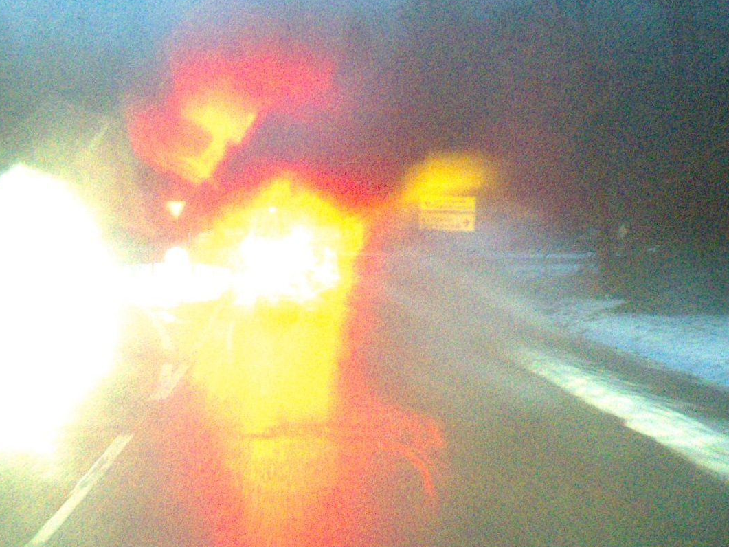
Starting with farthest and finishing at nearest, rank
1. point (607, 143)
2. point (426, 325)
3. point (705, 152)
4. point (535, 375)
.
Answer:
point (426, 325), point (607, 143), point (705, 152), point (535, 375)

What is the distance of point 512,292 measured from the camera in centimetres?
3710

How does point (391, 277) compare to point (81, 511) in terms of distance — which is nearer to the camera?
point (81, 511)

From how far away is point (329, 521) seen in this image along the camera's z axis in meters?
6.55

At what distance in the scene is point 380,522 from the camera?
6352 millimetres

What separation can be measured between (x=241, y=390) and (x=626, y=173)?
2119 centimetres

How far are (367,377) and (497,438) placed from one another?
176 inches

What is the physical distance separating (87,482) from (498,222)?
1466 inches

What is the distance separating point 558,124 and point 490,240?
40.8ft

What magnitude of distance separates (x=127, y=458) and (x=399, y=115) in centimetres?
3641

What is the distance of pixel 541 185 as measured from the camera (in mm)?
43496

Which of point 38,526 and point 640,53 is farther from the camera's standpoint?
point 640,53

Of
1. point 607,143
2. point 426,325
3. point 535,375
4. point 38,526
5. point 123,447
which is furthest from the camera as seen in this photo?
point 426,325

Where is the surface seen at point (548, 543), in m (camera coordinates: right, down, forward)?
(0.98, 1.37, 5.97)

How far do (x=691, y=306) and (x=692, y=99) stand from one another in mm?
5866

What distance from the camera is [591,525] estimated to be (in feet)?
21.0

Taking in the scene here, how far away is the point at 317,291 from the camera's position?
76.8 ft

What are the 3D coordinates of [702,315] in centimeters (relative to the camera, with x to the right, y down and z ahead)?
(738, 87, 2446)

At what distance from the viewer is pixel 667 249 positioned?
26.1m

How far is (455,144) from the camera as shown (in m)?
43.7

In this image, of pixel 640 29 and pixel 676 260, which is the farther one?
pixel 640 29

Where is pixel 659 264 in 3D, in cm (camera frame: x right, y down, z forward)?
(687, -21, 2608)

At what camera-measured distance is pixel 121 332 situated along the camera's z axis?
30323mm
